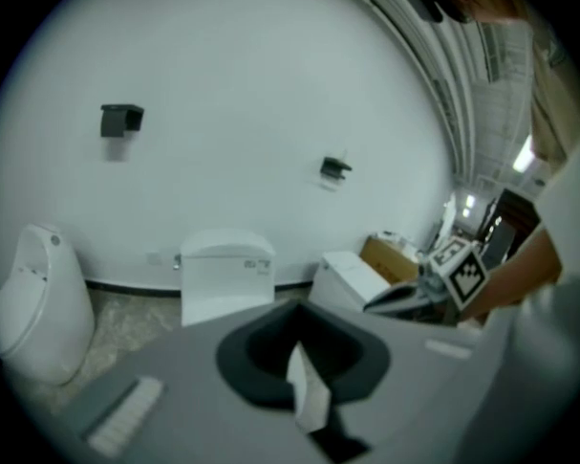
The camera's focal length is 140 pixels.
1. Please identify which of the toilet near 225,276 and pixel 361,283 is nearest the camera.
toilet near 225,276
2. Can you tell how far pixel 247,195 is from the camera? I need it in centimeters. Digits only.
72.4
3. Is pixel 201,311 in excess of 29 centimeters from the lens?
yes
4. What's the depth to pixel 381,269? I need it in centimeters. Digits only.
120.1
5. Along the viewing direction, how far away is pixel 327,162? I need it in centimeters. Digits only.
78.5
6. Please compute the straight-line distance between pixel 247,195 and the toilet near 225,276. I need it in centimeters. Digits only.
41.2
